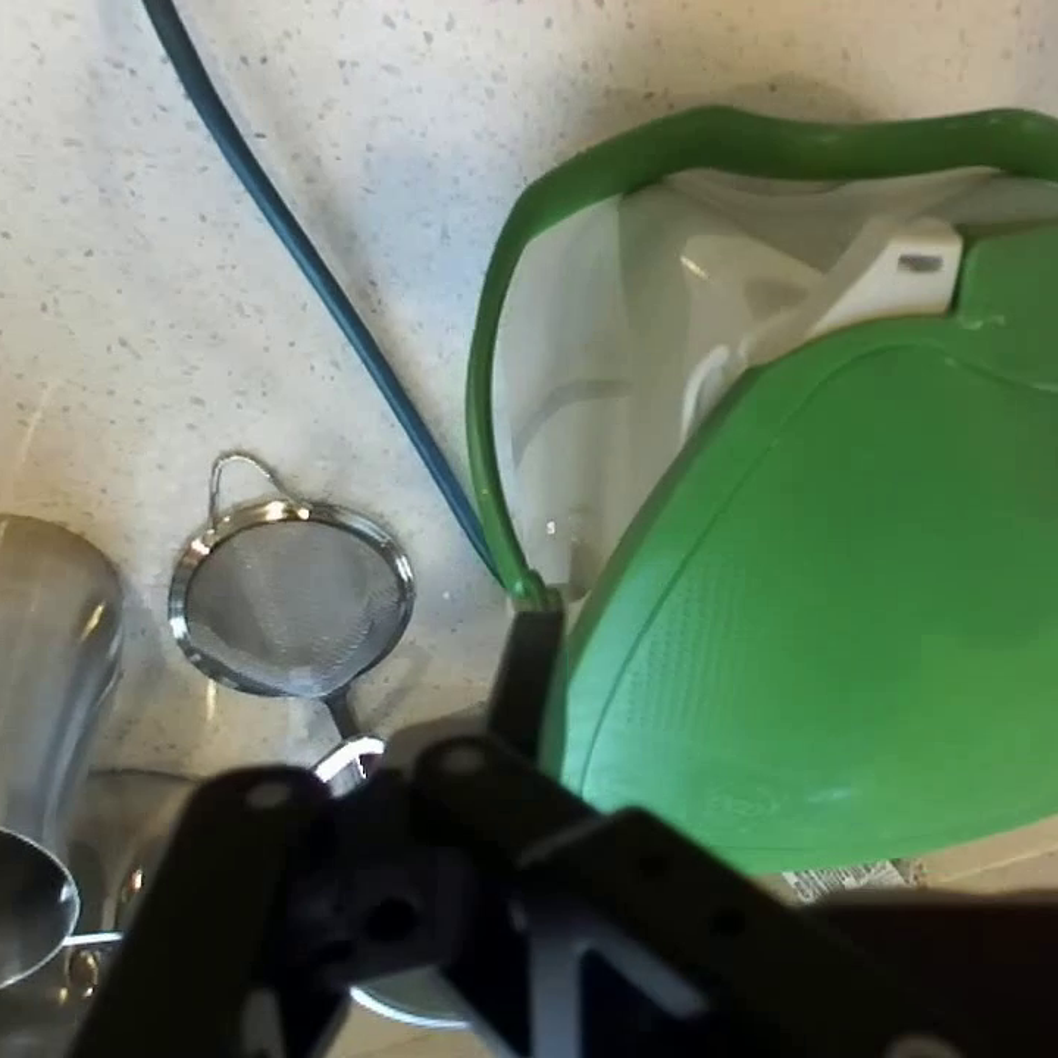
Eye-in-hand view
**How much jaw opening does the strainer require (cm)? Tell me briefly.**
Width-wise, the strainer comes in at 9 cm.

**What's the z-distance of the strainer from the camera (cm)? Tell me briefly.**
From the lens, the strainer is about 45 cm away.

